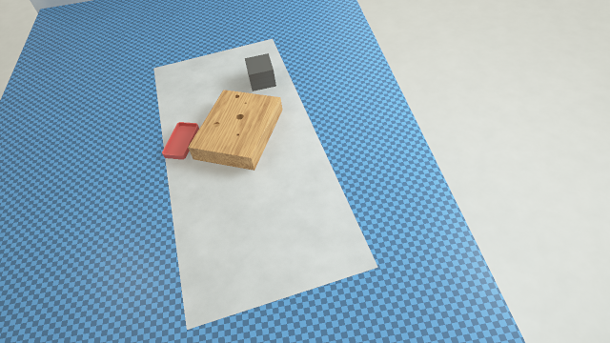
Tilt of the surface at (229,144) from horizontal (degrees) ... 0 degrees
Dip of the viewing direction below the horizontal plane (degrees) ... 50 degrees
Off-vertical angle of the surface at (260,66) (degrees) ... 90 degrees
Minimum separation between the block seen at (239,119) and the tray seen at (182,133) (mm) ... 15 millimetres
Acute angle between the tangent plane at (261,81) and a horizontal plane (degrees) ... 90 degrees
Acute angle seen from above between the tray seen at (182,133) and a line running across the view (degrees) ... 79 degrees
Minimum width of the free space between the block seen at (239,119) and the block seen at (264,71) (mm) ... 40 millimetres
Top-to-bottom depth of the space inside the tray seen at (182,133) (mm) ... 8 millimetres
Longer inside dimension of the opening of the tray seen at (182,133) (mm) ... 80 millimetres
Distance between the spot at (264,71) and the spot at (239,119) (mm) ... 119 millimetres
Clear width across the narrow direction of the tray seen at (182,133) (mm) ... 39 millimetres
